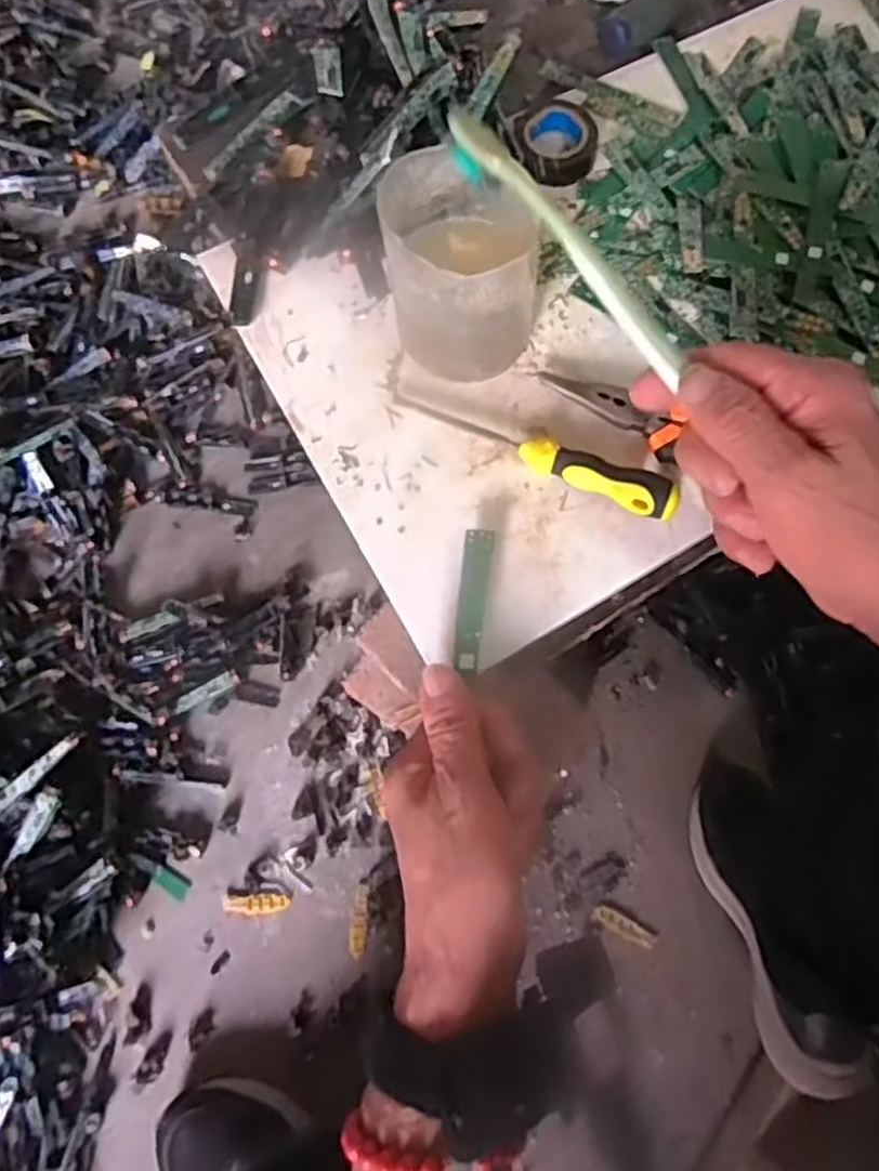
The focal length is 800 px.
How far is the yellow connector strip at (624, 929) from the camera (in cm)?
73.8
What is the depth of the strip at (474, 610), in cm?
38.7
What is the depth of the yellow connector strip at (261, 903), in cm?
75.1
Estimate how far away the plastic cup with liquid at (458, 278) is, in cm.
40.4
